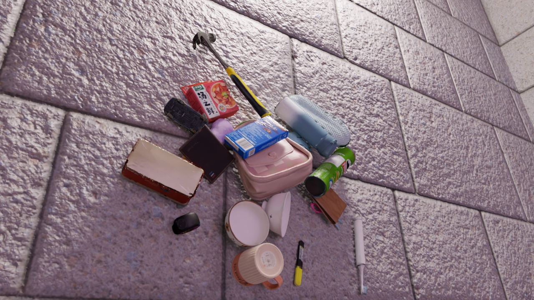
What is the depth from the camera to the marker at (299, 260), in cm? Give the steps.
Opposite edges: (301, 240), (297, 286)
Physical size across the view ~ 12.2 cm
Size in the image = sqrt((301 - 297)**2 + (286 - 240)**2) = 46 px
Focal length ~ 380 px
Distance from the camera = focal length * physical size / size in the image = 380 * 12.2 / 46 = 100.8 cm
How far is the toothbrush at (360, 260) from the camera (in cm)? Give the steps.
Opposite edges: (357, 218), (363, 294)
Physical size across the view ~ 22.6 cm
Size in the image = sqrt((363 - 357)**2 + (294 - 218)**2) = 76 px
Distance from the camera = focal length * physical size / size in the image = 380 * 22.6 / 76 = 113.0 cm
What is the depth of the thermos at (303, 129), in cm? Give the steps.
Opposite edges: (279, 101), (332, 152)
Physical size across the view ~ 22.3 cm
Size in the image = sqrt((332 - 279)**2 + (152 - 101)**2) = 74 px
Distance from the camera = focal length * physical size / size in the image = 380 * 22.3 / 74 = 114.5 cm
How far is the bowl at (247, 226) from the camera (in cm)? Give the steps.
Opposite edges: (247, 200), (247, 246)
Physical size across the view ~ 11.4 cm
Size in the image = 246 - 200 = 46 px
Distance from the camera = focal length * physical size / size in the image = 380 * 11.4 / 46 = 94.2 cm
